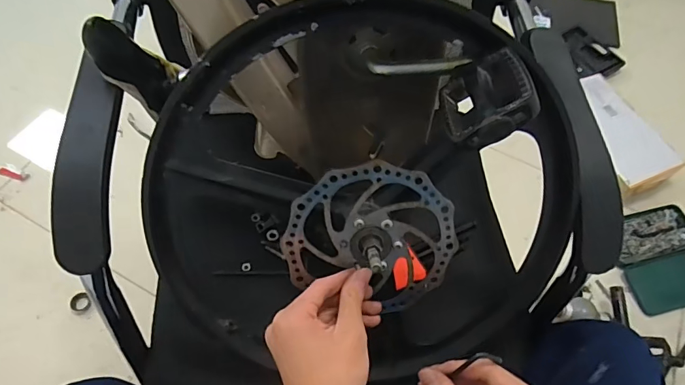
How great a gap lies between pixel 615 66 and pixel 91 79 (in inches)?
58.38

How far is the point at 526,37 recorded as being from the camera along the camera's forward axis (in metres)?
0.53

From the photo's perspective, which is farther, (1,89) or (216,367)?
(1,89)

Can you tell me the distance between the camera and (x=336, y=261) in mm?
402

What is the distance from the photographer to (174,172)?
0.41 meters

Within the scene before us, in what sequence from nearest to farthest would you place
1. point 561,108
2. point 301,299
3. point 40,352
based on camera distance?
point 301,299
point 561,108
point 40,352

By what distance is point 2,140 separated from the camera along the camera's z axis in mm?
1181

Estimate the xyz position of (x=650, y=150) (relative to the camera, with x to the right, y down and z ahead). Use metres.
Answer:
(0.794, -0.108, 1.170)

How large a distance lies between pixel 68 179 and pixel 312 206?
0.711 feet

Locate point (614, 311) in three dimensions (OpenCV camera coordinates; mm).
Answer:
(604, 264, 1005)

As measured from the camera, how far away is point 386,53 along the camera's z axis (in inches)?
16.89

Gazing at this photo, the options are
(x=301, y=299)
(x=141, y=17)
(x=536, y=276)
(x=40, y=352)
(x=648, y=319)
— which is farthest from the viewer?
(x=648, y=319)

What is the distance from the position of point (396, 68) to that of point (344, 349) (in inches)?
9.66

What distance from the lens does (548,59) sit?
0.51 m

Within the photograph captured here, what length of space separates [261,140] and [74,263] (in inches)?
9.59

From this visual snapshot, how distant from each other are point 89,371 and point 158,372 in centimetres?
55.5

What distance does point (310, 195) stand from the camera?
14.83 inches

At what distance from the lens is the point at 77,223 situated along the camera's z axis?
0.39 metres

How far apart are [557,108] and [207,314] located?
395 millimetres

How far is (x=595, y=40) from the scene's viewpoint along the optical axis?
1.44 metres

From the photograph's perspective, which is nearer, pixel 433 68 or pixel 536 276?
pixel 433 68

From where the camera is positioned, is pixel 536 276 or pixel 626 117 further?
pixel 626 117

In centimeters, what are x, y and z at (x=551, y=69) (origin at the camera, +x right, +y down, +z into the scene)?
(23.4, -13.8, 50.8)
